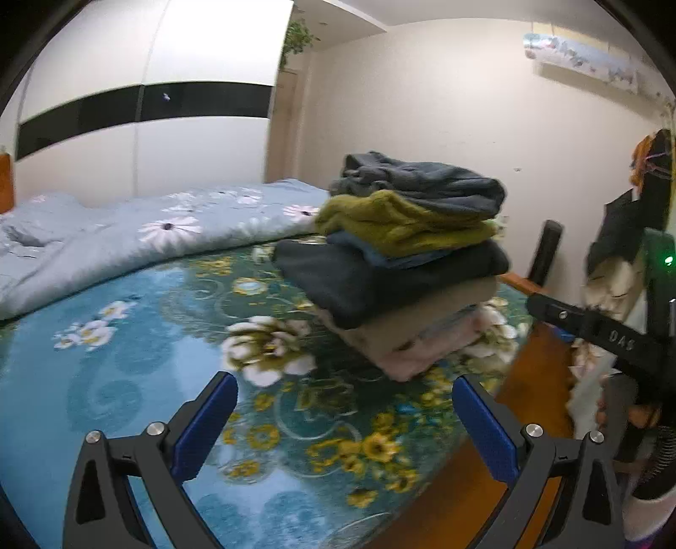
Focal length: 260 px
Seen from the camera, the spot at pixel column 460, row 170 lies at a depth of 13.1 inches.
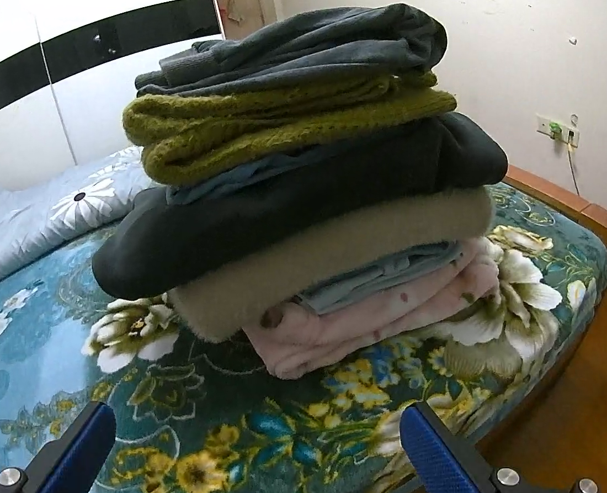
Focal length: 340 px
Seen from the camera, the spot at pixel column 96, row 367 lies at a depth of 12.9 inches.
